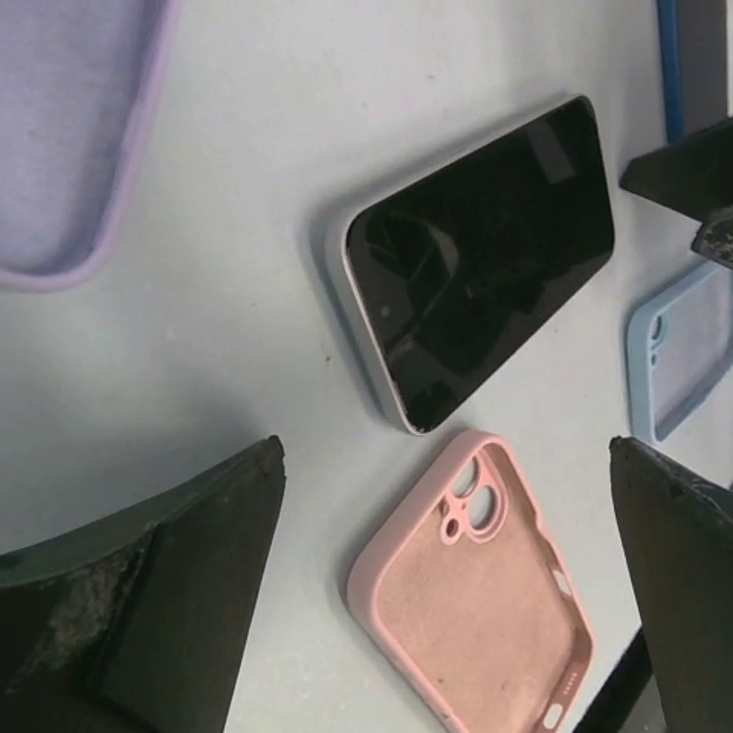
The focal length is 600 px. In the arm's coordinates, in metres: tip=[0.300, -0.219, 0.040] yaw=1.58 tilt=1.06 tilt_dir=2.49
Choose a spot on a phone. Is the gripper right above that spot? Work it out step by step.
Phone: at (451, 266)
Spot straight below the gripper: (356, 424)
Offset right in the picture ≈ 0.031 m
Offset up in the picture ≈ 0.046 m
Picture right, in the arm's axes = (cos(yaw), sin(yaw)) = (cos(1.58), sin(1.58)) = (-0.009, 1.000)
Picture up, in the arm's axes = (-sin(yaw), cos(yaw)) = (-1.000, -0.009)
Move = offset right × picture right + offset up × picture up = 0.031 × (-0.009, 1.000) + 0.046 × (-1.000, -0.009) = (-0.046, 0.031) m
Target = tip + move = (0.300, -0.219) + (-0.046, 0.031) = (0.254, -0.188) m
Distance to move = √((-0.046)² + 0.031²) = 0.055 m
Lined up (within 0.02 m)? 0.055 ≥ 0.02, so no
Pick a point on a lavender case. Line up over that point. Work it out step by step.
Lavender case: at (57, 77)
Spot straight below the gripper: (356, 424)
Offset right in the picture ≈ -0.070 m
Offset up in the picture ≈ 0.077 m
Picture right, in the arm's axes = (cos(yaw), sin(yaw)) = (cos(1.58), sin(1.58)) = (-0.009, 1.000)
Picture up, in the arm's axes = (-sin(yaw), cos(yaw)) = (-1.000, -0.009)
Move = offset right × picture right + offset up × picture up = -0.070 × (-0.009, 1.000) + 0.077 × (-1.000, -0.009) = (-0.076, -0.071) m
Target = tip + move = (0.300, -0.219) + (-0.076, -0.071) = (0.224, -0.290) m
Distance to move = √((-0.076)² + (-0.071)²) = 0.104 m
Already lined up (within 0.02 m)? 0.104 ≥ 0.02, so no
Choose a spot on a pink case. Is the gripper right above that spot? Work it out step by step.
Pink case: at (468, 603)
Spot straight below the gripper: (356, 424)
Offset right in the picture ≈ 0.046 m
Offset up in the picture ≈ -0.072 m
Picture right, in the arm's axes = (cos(yaw), sin(yaw)) = (cos(1.58), sin(1.58)) = (-0.009, 1.000)
Picture up, in the arm's axes = (-sin(yaw), cos(yaw)) = (-1.000, -0.009)
Move = offset right × picture right + offset up × picture up = 0.046 × (-0.009, 1.000) + (-0.072) × (-1.000, -0.009) = (0.072, 0.047) m
Target = tip + move = (0.300, -0.219) + (0.072, 0.047) = (0.372, -0.172) m
Distance to move = √(0.072² + 0.047²) = 0.086 m
Lined up (within 0.02 m)? 0.086 ≥ 0.02, so no
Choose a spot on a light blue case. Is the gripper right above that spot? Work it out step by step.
Light blue case: at (684, 335)
Spot straight below the gripper: (356, 424)
Offset right in the picture ≈ 0.245 m
Offset up in the picture ≈ 0.013 m
Picture right, in the arm's axes = (cos(yaw), sin(yaw)) = (cos(1.58), sin(1.58)) = (-0.009, 1.000)
Picture up, in the arm's axes = (-sin(yaw), cos(yaw)) = (-1.000, -0.009)
Move = offset right × picture right + offset up × picture up = 0.245 × (-0.009, 1.000) + 0.013 × (-1.000, -0.009) = (-0.015, 0.245) m
Target = tip + move = (0.300, -0.219) + (-0.015, 0.245) = (0.285, 0.026) m
Distance to move = √((-0.015)² + 0.245²) = 0.245 m
Lined up (within 0.02 m)? 0.245 ≥ 0.02, so no
